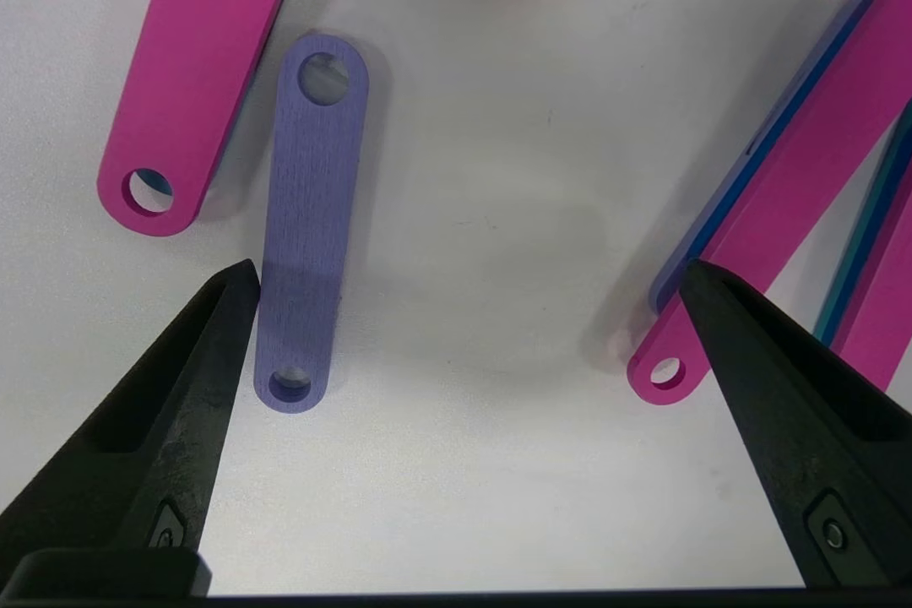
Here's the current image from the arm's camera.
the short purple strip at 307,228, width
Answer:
18 mm.
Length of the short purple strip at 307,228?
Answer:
87 mm.
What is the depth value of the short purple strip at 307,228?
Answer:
122 mm.
